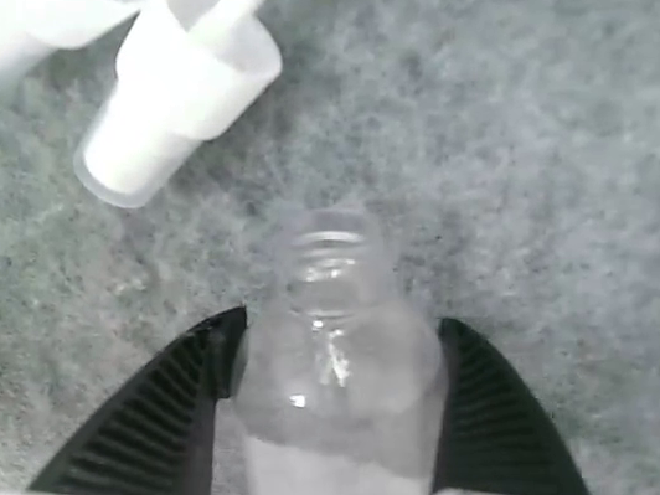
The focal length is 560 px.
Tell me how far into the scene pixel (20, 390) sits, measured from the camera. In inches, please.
6.5
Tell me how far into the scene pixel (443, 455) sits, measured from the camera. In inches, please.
3.6
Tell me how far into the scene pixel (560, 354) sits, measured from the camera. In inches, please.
4.9
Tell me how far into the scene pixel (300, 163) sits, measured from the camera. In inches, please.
4.6
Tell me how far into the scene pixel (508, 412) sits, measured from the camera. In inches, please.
3.9
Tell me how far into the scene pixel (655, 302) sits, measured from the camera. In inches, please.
4.5
